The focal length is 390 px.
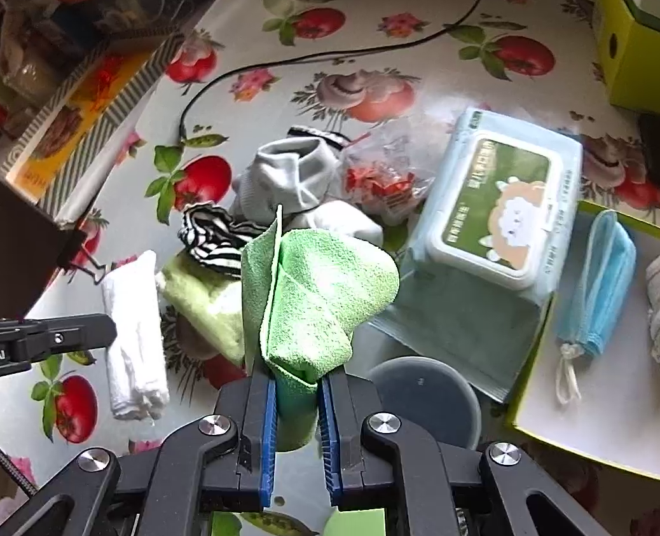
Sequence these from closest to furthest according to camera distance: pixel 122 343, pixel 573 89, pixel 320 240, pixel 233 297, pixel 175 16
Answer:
pixel 320 240
pixel 122 343
pixel 233 297
pixel 573 89
pixel 175 16

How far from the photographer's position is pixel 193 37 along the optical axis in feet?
1.29

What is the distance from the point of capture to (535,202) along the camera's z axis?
19.6cm

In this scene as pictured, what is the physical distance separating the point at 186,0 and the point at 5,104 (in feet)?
1.40

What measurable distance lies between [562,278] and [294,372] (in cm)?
21.2

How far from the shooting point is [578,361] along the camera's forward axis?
212 millimetres

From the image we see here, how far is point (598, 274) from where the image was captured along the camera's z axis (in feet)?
0.65

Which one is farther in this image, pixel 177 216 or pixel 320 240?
pixel 177 216

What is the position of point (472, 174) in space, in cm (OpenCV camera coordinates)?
(8.4, -5.3, 21.4)

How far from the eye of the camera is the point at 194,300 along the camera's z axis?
0.26 metres

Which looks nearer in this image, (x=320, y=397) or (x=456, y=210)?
(x=320, y=397)

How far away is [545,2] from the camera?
342 mm

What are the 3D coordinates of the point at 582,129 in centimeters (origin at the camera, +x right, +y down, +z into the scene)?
(22.4, -11.5, 27.5)

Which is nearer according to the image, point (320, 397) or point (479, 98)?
point (320, 397)

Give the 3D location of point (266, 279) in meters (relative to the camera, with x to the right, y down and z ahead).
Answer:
(-0.021, 0.004, 0.127)

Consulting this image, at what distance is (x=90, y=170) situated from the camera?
43.0cm

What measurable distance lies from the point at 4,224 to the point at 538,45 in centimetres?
125.3

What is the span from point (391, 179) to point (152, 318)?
0.18 m

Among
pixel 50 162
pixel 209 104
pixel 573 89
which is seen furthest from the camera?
pixel 50 162

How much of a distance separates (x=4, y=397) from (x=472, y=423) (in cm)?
44.8

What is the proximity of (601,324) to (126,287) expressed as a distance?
0.29 metres

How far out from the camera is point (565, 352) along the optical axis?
209mm

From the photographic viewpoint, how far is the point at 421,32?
0.36 m
